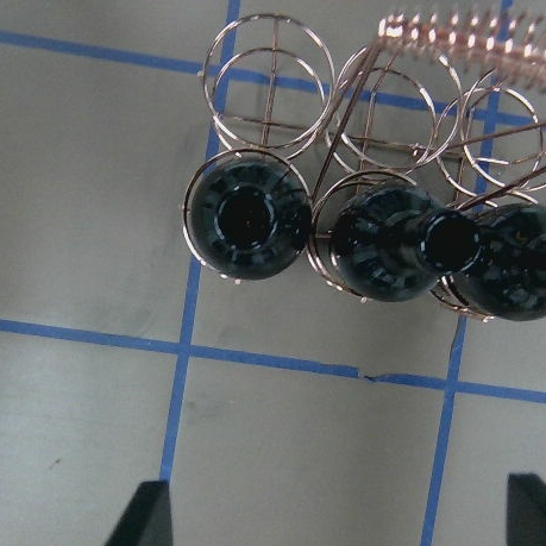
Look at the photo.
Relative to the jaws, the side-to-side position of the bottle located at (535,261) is 11.4 centimeters right.
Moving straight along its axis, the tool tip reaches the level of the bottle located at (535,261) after 13.2 centimeters.
